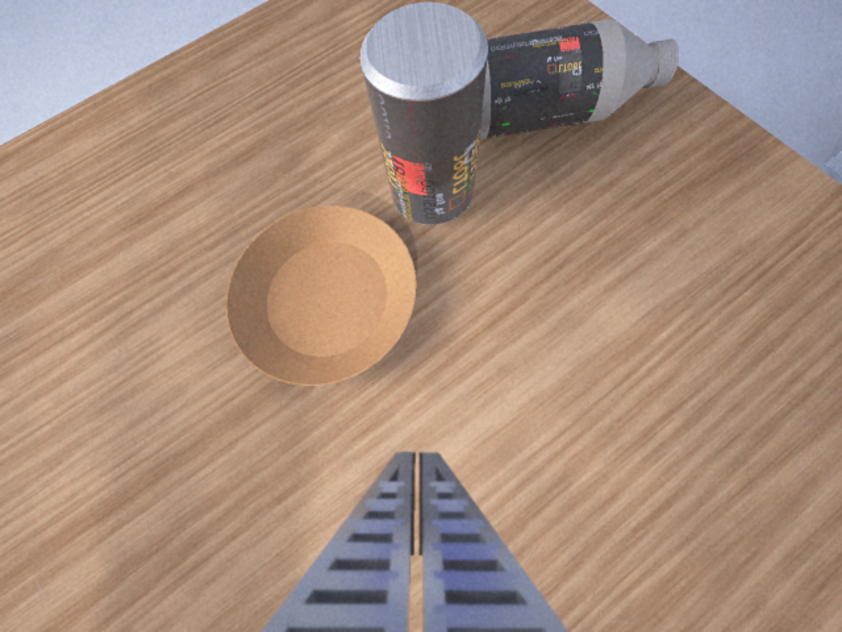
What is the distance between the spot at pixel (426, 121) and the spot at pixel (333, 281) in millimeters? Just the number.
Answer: 134
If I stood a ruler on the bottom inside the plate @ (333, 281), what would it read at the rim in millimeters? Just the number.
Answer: 15
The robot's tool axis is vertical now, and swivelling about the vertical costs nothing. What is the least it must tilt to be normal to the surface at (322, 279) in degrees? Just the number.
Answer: 0
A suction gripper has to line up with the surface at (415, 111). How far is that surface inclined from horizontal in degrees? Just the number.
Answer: 90
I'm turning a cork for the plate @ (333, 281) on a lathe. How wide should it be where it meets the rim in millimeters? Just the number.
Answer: 133
